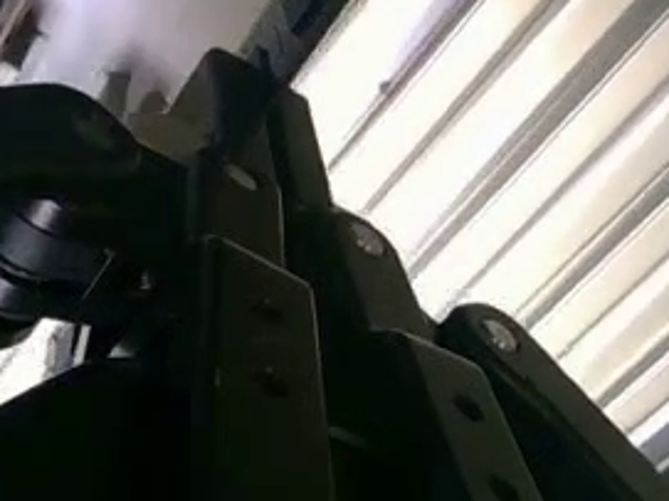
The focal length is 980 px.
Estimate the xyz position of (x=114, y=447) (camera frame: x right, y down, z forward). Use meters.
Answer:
(-0.018, 0.016, 0.079)

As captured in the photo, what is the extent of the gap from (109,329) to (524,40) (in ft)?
0.547

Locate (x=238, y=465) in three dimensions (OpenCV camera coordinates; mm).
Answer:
(-7, 15, 72)

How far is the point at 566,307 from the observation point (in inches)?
11.54

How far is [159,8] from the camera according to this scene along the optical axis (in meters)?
0.220

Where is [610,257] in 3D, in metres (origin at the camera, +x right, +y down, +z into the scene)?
(0.076, 0.001, 0.286)

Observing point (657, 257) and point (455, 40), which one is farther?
point (657, 257)

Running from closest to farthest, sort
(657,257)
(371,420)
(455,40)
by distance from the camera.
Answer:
(371,420), (455,40), (657,257)

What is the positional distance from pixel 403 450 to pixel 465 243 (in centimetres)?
19.0

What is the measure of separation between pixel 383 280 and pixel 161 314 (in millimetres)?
30

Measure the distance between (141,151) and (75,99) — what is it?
1.0 cm

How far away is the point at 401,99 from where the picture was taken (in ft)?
0.821

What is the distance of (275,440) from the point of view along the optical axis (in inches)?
3.02

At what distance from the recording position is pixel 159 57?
0.744 feet

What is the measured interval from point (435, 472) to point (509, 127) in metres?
0.185

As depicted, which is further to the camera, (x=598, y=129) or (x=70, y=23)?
(x=598, y=129)

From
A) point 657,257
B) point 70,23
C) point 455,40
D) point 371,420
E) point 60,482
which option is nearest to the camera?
point 60,482

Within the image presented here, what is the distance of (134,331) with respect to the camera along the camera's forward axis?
104 millimetres

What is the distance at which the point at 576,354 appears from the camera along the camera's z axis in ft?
0.992

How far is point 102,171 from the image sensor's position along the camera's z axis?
0.348 feet

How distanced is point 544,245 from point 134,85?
123 mm

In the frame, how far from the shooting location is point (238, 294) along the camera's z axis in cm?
9.1

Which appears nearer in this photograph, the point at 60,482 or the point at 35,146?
the point at 60,482
